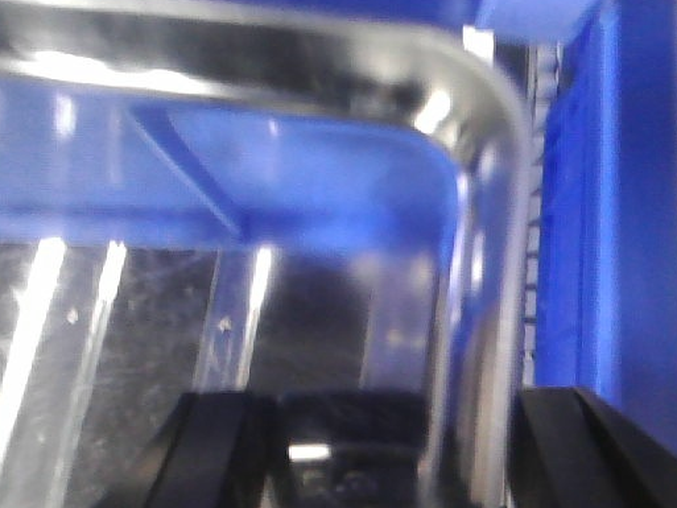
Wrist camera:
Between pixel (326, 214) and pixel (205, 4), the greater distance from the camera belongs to pixel (326, 214).
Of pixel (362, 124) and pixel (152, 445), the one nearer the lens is pixel (152, 445).
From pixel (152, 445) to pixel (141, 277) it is 13.9cm.
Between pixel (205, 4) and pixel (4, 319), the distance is 15.6cm.
